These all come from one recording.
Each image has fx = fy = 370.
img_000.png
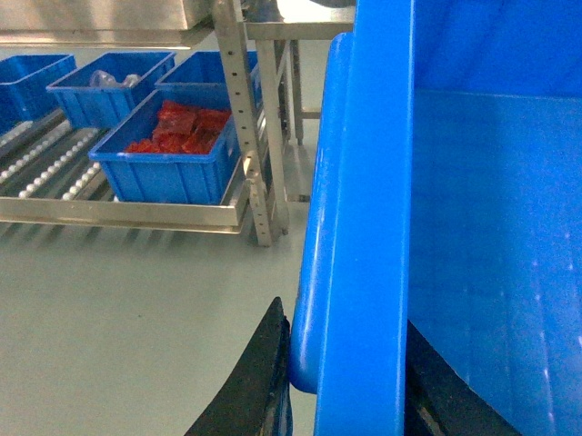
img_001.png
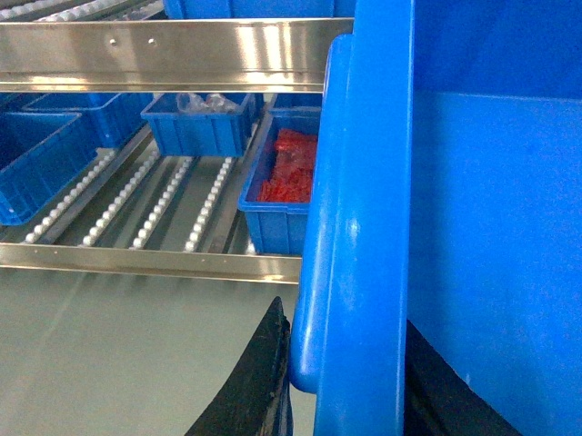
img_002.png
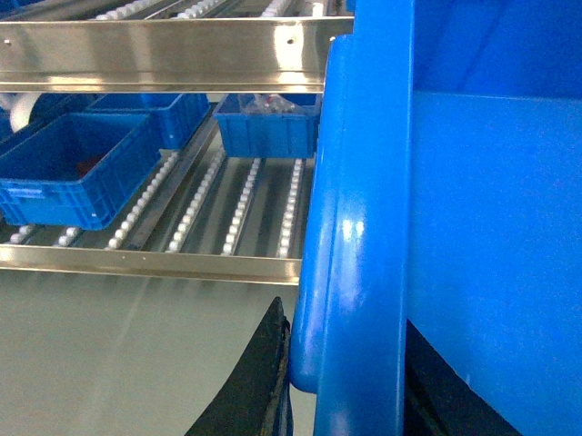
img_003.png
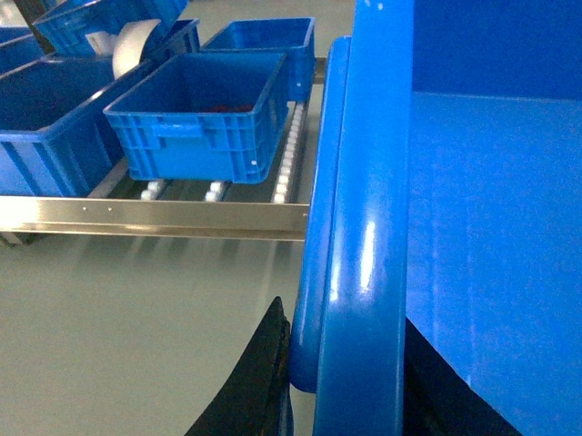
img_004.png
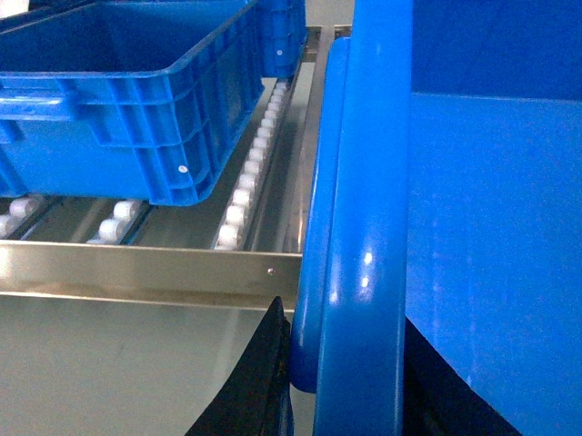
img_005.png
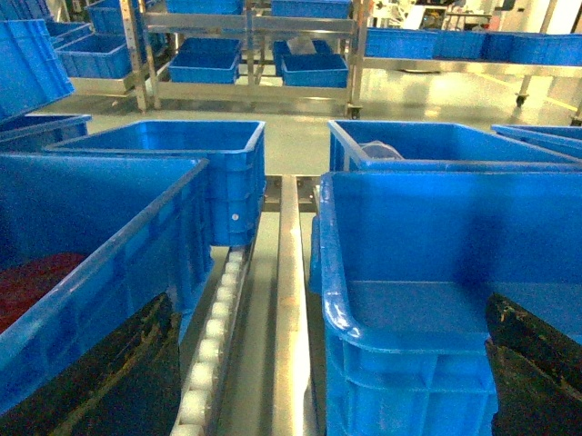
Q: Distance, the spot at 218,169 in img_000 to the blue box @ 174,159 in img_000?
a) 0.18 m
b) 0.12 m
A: b) 0.12 m
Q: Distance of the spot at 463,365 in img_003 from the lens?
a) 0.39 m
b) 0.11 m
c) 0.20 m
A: c) 0.20 m
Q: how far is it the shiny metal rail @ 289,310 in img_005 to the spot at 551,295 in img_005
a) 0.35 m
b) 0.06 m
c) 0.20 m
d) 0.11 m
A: a) 0.35 m
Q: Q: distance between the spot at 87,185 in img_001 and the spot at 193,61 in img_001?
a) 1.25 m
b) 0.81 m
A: b) 0.81 m
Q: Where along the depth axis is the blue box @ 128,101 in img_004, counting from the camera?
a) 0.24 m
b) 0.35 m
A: b) 0.35 m
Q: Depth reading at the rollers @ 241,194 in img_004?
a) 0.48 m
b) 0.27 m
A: a) 0.48 m
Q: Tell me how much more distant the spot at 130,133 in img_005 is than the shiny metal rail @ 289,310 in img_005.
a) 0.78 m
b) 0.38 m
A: b) 0.38 m
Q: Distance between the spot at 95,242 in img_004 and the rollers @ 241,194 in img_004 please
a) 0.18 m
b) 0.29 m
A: a) 0.18 m
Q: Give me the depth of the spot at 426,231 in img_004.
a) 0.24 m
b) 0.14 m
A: a) 0.24 m
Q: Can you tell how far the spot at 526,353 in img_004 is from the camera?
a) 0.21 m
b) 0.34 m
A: a) 0.21 m
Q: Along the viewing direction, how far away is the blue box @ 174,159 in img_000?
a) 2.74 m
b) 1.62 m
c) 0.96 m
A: c) 0.96 m
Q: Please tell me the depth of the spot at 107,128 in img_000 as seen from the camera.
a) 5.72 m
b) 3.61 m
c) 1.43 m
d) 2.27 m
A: c) 1.43 m
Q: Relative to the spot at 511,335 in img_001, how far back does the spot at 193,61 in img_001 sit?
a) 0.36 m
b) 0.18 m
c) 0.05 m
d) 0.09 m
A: a) 0.36 m
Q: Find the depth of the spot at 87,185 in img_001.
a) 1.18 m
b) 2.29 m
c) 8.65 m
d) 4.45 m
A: a) 1.18 m
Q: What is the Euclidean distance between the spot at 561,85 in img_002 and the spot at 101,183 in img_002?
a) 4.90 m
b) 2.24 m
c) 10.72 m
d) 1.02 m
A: d) 1.02 m
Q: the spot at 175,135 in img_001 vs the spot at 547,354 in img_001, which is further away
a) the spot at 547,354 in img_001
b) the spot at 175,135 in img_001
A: b) the spot at 175,135 in img_001
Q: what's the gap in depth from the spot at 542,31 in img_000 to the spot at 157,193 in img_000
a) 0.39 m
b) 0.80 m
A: b) 0.80 m
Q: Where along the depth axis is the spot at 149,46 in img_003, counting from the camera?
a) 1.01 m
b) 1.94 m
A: a) 1.01 m
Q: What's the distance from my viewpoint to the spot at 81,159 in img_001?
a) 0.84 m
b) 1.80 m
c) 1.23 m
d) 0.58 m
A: c) 1.23 m
